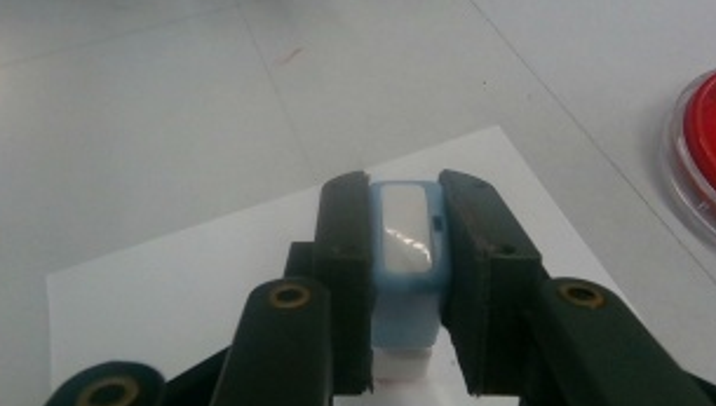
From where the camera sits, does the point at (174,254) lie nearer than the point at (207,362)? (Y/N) N.
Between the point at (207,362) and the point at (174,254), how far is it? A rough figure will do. They're about 9 cm apart.
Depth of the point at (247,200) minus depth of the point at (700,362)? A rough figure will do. Roughly 3 cm farther from the camera.
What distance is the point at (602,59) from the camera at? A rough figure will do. Maybe 19 cm.
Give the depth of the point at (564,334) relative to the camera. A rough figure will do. Looks like 6 cm.
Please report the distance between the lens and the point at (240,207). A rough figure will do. I'd say 16 cm.
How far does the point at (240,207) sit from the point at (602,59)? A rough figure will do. About 15 cm.
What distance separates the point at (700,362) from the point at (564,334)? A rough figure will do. The distance is about 10 cm.
